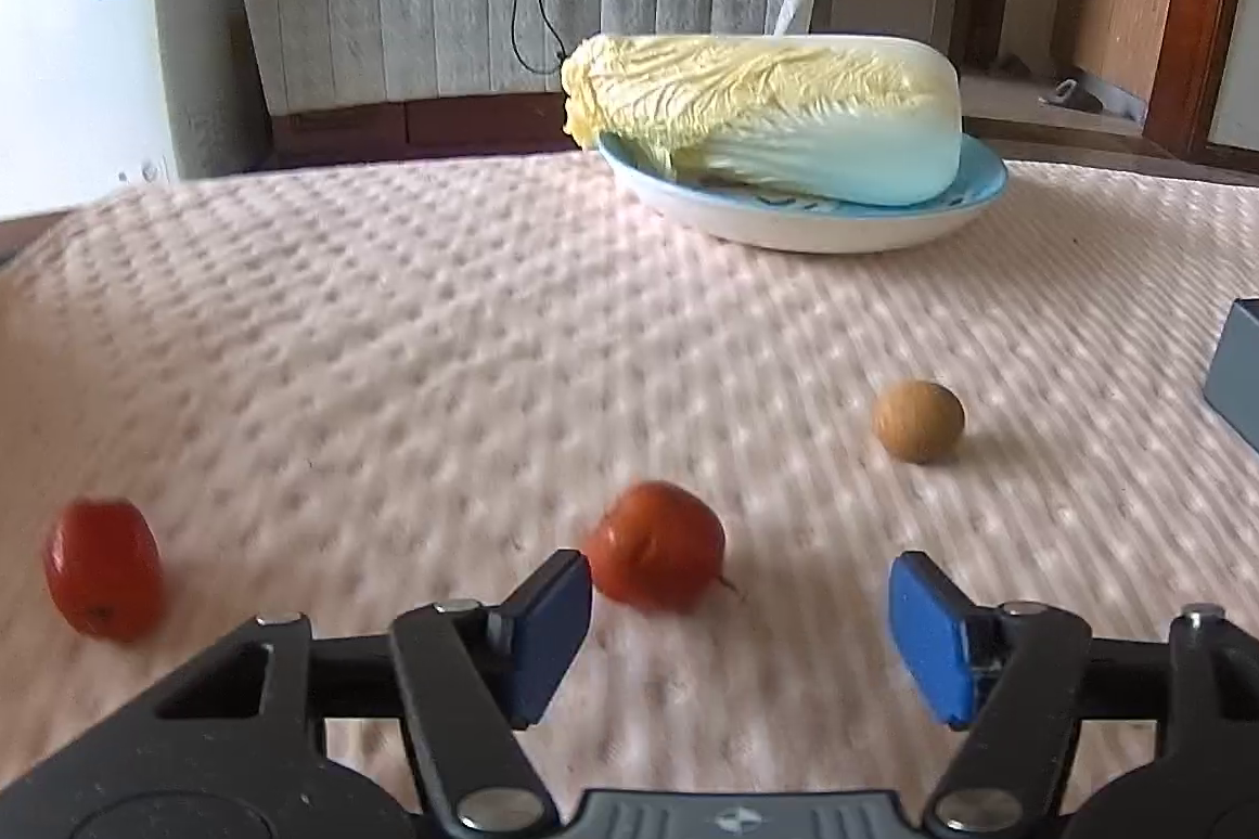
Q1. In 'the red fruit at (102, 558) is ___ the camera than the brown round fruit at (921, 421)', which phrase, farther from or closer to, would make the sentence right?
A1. Closer to

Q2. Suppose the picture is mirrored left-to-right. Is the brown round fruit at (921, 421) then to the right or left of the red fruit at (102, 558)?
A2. Left

